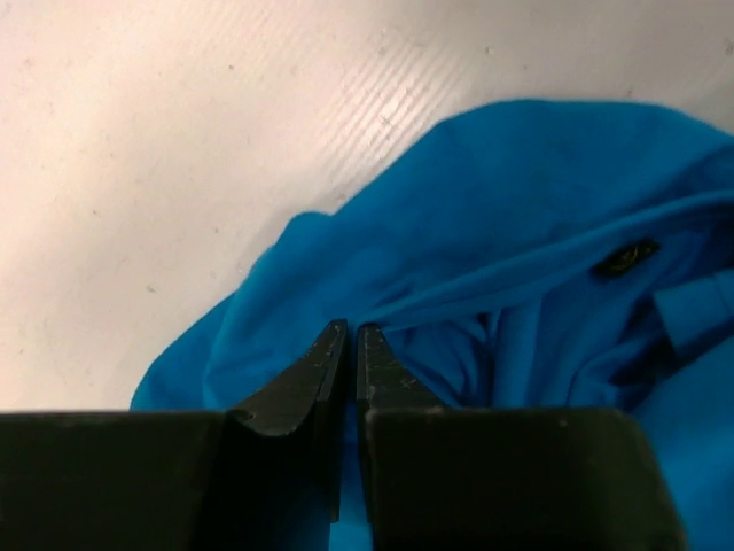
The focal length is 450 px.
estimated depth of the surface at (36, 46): 184mm
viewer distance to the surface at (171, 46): 178mm
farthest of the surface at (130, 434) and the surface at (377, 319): the surface at (377, 319)
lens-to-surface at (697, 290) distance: 145mm
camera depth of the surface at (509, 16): 163mm
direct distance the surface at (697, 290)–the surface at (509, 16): 116mm
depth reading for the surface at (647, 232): 152mm
